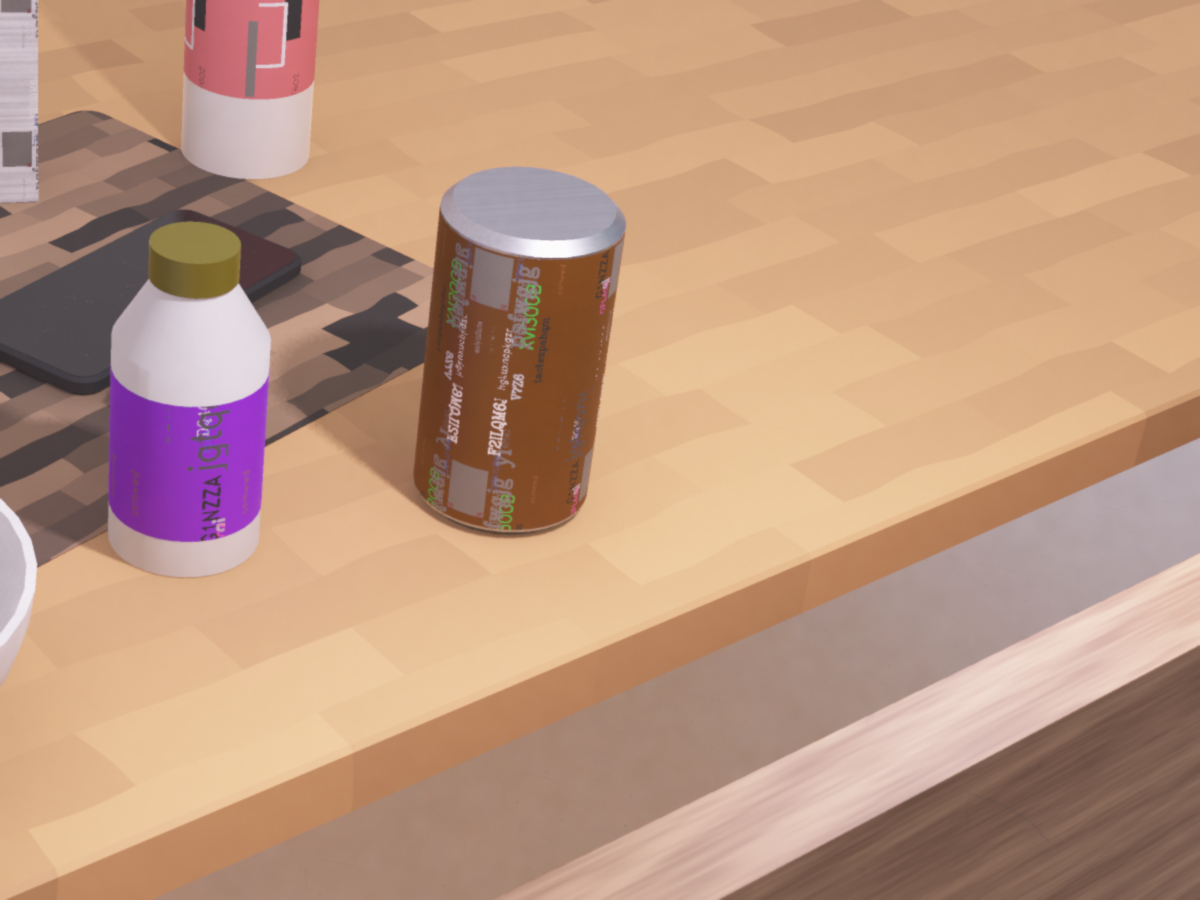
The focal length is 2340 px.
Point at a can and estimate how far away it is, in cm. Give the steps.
Pixel: (516, 348)
Edges: (486, 532), (540, 168)
Size in pixels = √((540 - 486)² + (532 - 168)²) = 368 px
Real size ≈ 13.4 cm
Distance = focal length × real size / size in pixels = 2340 × 13.4 / 368 = 85.2 cm
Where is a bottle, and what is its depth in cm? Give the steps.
Pixel: (188, 410)
Edges: (184, 576), (194, 222)
Size in pixels = √((194 - 184)² + (576 - 222)²) = 354 px
Real size ≈ 12.4 cm
Distance = focal length × real size / size in pixels = 2340 × 12.4 / 354 = 82.0 cm
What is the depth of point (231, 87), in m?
1.061
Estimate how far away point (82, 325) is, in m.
0.938
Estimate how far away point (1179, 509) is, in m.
2.464
